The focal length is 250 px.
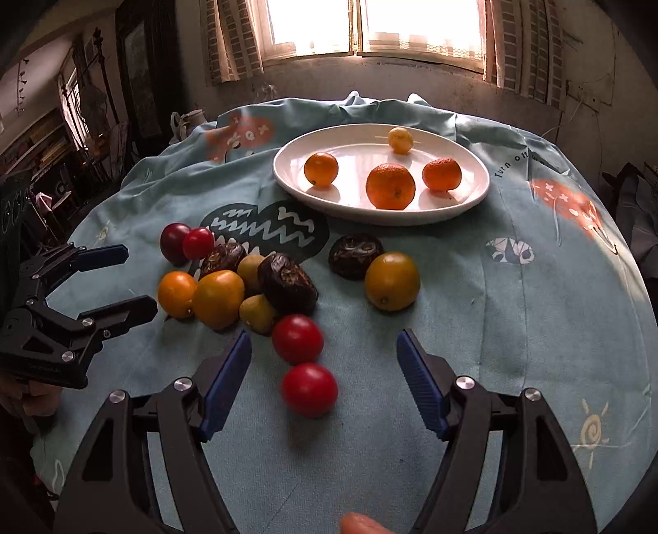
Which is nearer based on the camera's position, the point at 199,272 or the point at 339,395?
the point at 339,395

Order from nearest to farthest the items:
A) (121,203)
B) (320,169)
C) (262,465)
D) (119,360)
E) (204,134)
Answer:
(262,465), (119,360), (320,169), (121,203), (204,134)

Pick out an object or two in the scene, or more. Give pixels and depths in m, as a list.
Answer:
- white plate [473, 197]: 0.201 m
- red fruit [309, 389]: 0.116 m

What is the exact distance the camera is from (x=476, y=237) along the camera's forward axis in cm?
20.3

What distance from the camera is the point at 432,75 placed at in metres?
0.73

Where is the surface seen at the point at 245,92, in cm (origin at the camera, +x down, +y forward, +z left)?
(-94.8, 107.3, 43.5)

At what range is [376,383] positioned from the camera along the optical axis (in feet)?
0.44

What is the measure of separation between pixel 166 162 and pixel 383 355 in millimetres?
434

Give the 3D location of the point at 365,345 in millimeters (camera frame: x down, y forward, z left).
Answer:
(48, 151, -24)

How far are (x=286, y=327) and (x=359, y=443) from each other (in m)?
0.08

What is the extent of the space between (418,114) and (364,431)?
443 mm

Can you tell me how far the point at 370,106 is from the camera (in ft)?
1.24

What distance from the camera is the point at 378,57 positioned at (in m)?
0.76

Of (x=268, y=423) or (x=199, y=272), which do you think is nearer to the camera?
(x=268, y=423)

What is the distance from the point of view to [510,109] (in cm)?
66.8

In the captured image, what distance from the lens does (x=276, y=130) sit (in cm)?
39.6

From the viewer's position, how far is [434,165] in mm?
228

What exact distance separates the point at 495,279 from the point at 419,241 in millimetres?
72
